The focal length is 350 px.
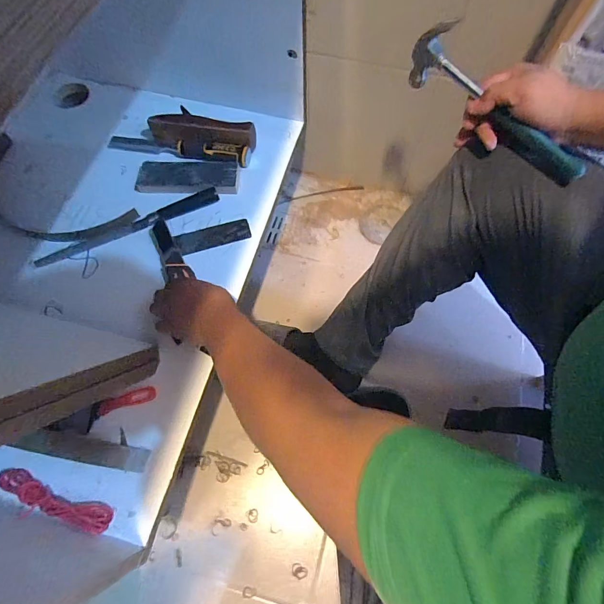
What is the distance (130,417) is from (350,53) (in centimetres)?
67.4

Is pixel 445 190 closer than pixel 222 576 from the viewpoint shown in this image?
Yes

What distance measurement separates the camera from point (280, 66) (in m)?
0.628

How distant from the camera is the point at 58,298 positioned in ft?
1.889

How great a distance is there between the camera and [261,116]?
0.719 m

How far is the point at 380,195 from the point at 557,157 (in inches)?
18.64

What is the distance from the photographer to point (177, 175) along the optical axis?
0.664m

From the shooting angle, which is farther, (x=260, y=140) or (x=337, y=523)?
(x=260, y=140)

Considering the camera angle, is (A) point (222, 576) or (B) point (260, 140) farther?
(B) point (260, 140)

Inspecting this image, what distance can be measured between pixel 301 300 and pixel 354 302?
201 millimetres

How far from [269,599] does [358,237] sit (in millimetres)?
692

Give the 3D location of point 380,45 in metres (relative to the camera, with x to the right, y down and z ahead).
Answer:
(0.130, -0.424, 0.583)

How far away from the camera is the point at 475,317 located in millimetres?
727

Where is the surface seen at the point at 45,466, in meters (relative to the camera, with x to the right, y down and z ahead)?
(-0.348, 0.223, 0.490)

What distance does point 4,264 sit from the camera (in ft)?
1.889

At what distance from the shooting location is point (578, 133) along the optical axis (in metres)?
0.382

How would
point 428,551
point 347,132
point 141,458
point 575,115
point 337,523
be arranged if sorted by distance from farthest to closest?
point 347,132 → point 141,458 → point 575,115 → point 337,523 → point 428,551

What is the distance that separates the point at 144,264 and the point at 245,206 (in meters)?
0.201

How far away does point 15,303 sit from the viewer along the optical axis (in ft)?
1.823

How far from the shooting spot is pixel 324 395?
28.0 cm

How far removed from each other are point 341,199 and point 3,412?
73.3 cm

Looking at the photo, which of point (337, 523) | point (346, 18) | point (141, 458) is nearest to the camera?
point (337, 523)

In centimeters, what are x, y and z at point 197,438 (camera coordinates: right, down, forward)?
(-19.1, 25.1, 65.5)
